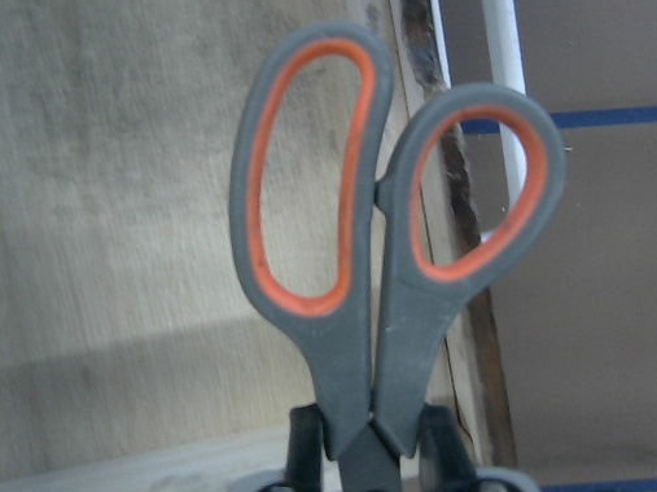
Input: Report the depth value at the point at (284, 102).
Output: 25.3 centimetres.
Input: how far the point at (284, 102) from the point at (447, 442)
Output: 16.2 centimetres.
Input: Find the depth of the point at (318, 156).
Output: 25.8 centimetres.
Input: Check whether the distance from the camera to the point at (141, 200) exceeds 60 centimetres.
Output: No.
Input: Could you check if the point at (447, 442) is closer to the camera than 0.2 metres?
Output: Yes.
